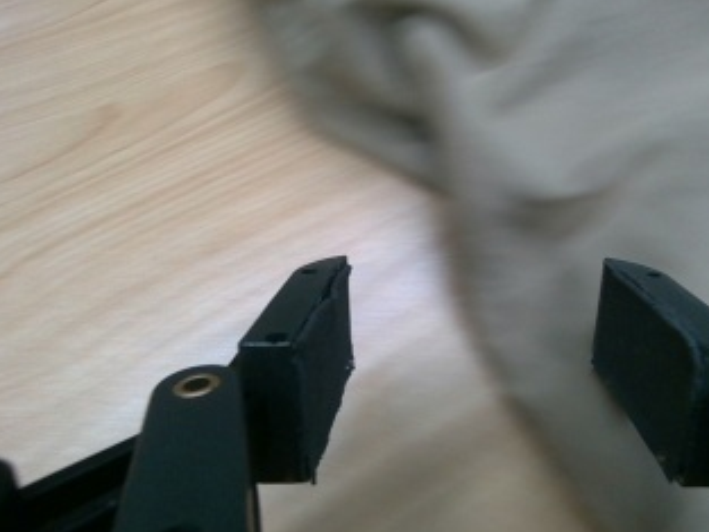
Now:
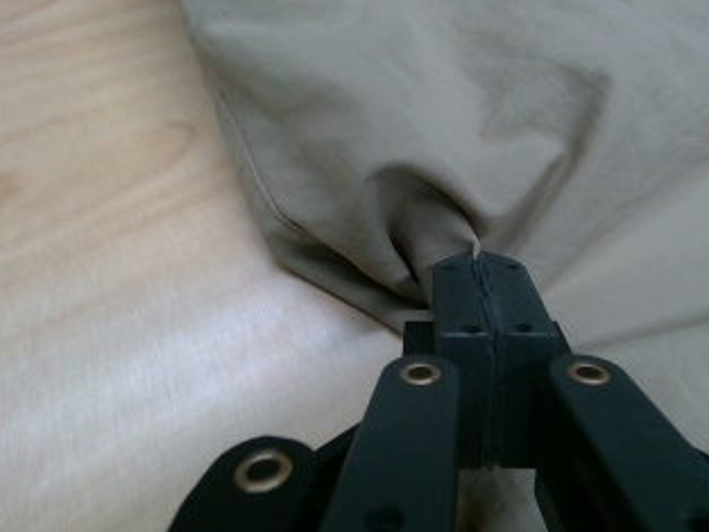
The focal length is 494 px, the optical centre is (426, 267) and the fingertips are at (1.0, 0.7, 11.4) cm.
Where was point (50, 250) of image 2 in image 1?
[137, 156]
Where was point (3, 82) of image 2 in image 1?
[101, 44]
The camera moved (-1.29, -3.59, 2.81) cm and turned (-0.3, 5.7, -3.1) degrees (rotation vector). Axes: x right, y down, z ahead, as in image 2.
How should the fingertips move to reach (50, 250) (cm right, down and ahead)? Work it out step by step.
Match in image 1: (137, 156)
Lens distortion: small
Corrected for the turn = (137, 156) rotated by (0.3, -5.7, 3.1) degrees = (73, 128)
Shift in y = 128 - 250 = -122 px
Pixels from centre = 128 - 267 = -139 px
Depth = (focal length × move down - pixels from centre × move ahead) / shift = (494 × (-3.59) - (-139) × 2.81) / (-122) = (-1773.46 - (-390.59)) / (-122) = -1382.87 / (-122) = 11.3 cm
Right of the camera = (x - centre x) × depth / focal length = (50 - 426) × 11.3 / 494 = -8.6 cm
Down from the camera = (y - centre y) × depth / focal length = (250 - 267) × 11.3 / 494 = -0.4 cm
From the fingertips = (right, down, depth) - fingertips = (-8.6, -0.4, 11.3) - (1.0, 0.7, 11.4) = (-9.6, -1.1, -0.1) cm
Would the fingertips close on that exact spot? no
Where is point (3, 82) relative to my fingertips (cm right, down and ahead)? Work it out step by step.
Match in image 1: (101, 44)
Lens distortion: small
Corrected for the turn = (101, 44) rotated by (0.3, -5.7, 3.1) degrees = (39, 4)
Shift in y = 4 - 82 = -78 px
Pixels from centre = 4 - 267 = -263 px
Depth = (focal length × move down - pixels from centre × move ahead) / shift = (494 × (-3.59) - (-263) × 2.81) / (-78) = (-1773.46 - (-739.03)) / (-78) = -1034.43 / (-78) = 13.3 cm
Right of the camera = (x - centre x) × depth / focal length = (3 - 426) × 13.3 / 494 = -11.4 cm
Down from the camera = (y - centre y) × depth / focal length = (82 - 267) × 13.3 / 494 = -5.0 cm
From the fingertips = (right, down, depth) - fingertips = (-11.4, -5.0, 13.3) - (1.0, 0.7, 11.4) = (-12.4, -5.7, 1.9) cm
Would the fingertips close on that exact spot? no
